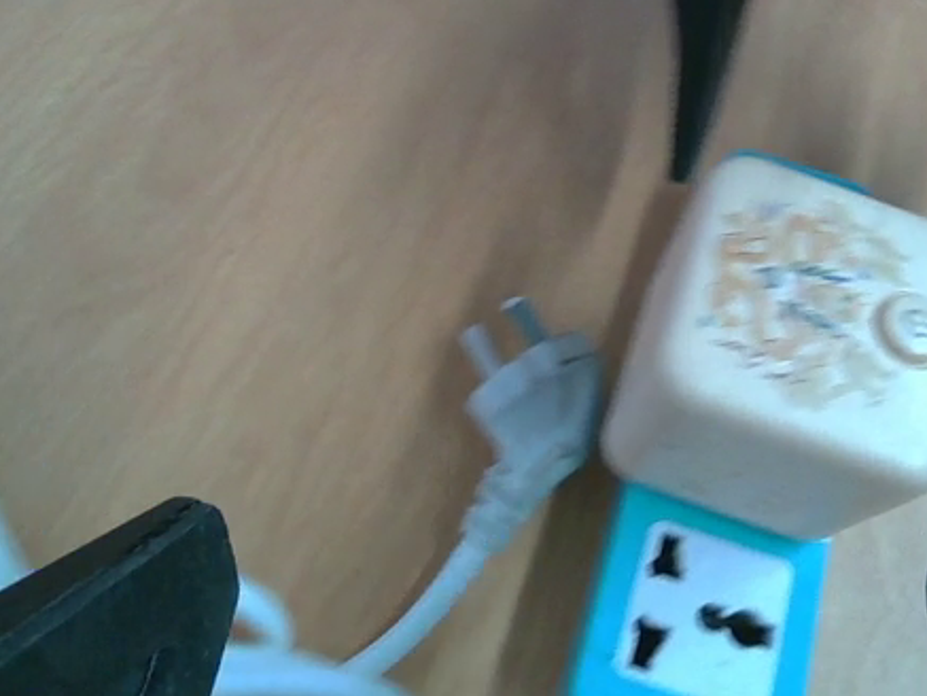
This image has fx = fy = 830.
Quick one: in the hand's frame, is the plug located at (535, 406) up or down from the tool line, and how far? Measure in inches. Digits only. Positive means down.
1.9
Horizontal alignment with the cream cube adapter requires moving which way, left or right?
right
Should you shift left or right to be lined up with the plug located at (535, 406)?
left
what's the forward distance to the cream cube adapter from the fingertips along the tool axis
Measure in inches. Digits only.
1.9
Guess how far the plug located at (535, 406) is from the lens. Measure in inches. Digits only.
7.9
